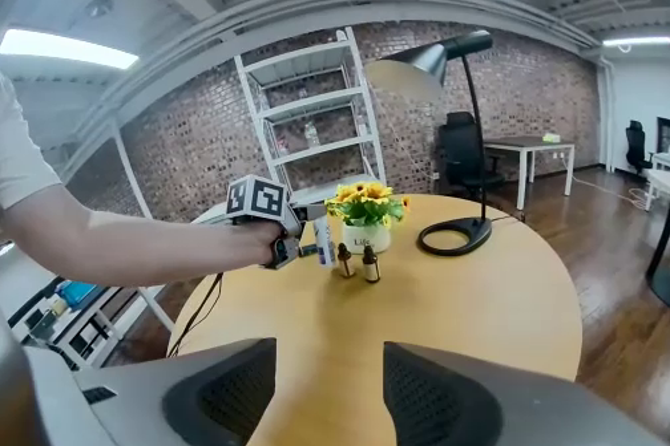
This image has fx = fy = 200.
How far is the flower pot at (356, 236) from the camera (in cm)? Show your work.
True size ≈ 11.9 cm
Edge pixels: (343, 239), (390, 239)
Apparent size = 390 - 343 = 47 px
Depth = focal length × true size / apparent size = 200 × 11.9 / 47 = 50.6 cm
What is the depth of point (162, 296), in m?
2.267
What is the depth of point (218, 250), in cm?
26.5
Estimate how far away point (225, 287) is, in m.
0.549
